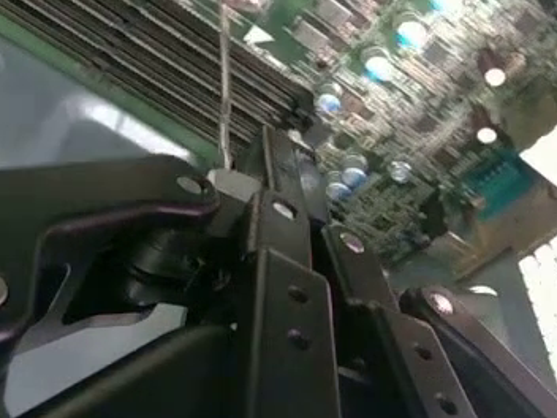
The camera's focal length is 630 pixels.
Answer this for the image: the spot at [320, 195] closer to the camera than the spot at [247, 385]?
A) Yes
B) No
=> B)
Estimate the true distance between the spot at [320, 195] and the spot at [200, 43].
A) 4.4 centimetres
B) 0.9 centimetres
C) 2.0 centimetres
D) 9.5 centimetres
=> D)
What is the depth value of the spot at [394, 368]?
A) 2.3 centimetres
B) 8.9 centimetres
C) 4.6 centimetres
=> B)
Which of the spot at [200, 43] and the spot at [147, 273] is at the front, depth-wise?
A) the spot at [200, 43]
B) the spot at [147, 273]
=> B)
